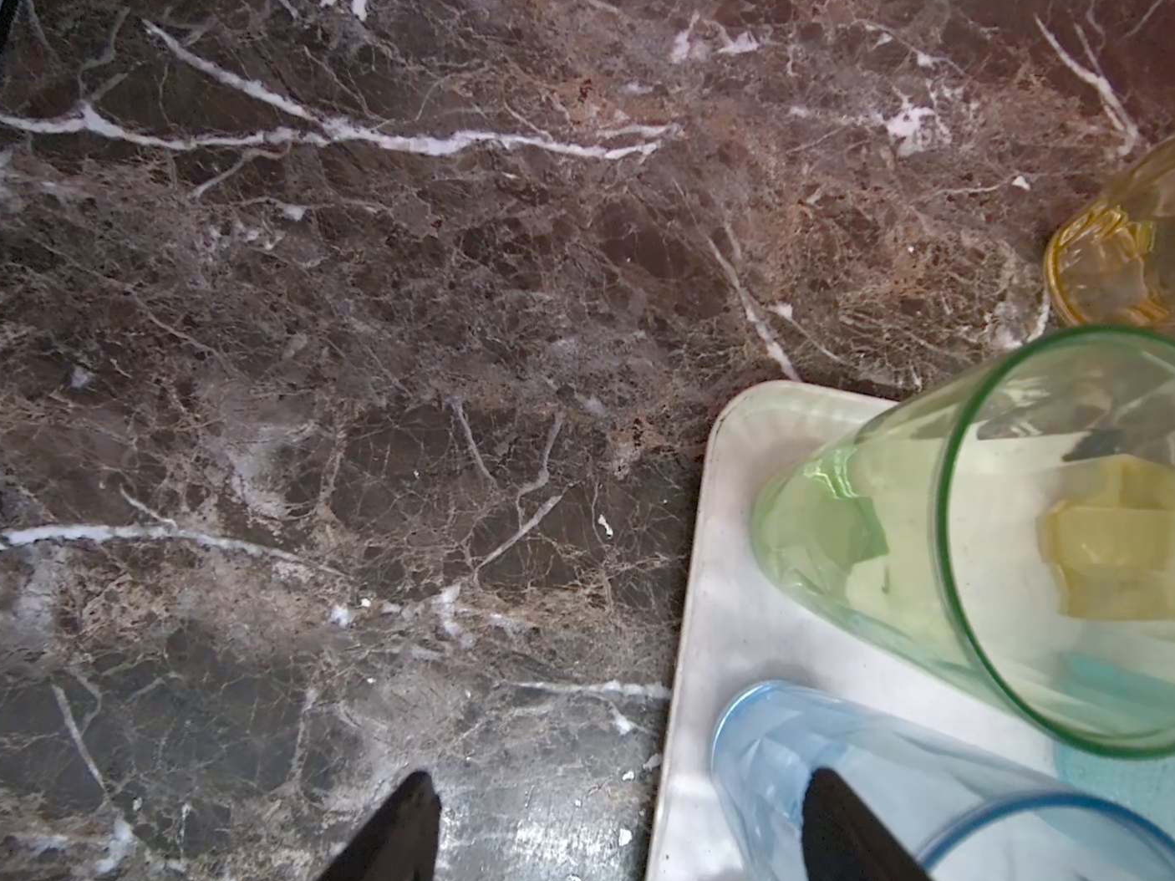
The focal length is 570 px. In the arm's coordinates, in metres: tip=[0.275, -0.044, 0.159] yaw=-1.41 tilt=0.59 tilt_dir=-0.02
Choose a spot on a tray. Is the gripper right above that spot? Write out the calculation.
Tray: at (751, 636)
Spot straight below the gripper: (570, 650)
Offset right in the picture ≈ 0.080 m
Offset up in the picture ≈ 0.004 m
Picture right, in the arm's axes = (cos(yaw), sin(yaw)) = (cos(-1.41), sin(-1.41)) = (0.160, -0.987)
Picture up, in the arm's axes = (-sin(yaw), cos(yaw)) = (0.987, 0.160)
Move = offset right × picture right + offset up × picture up = 0.080 × (0.160, -0.987) + 0.004 × (0.987, 0.160) = (0.017, -0.078) m
Target = tip + move = (0.275, -0.044) + (0.017, -0.078) = (0.292, -0.122) m
Length of the move = √(0.017² + (-0.078)²) = 0.080 m
Lined up (within 0.02 m)? 0.080 ≥ 0.02, so no
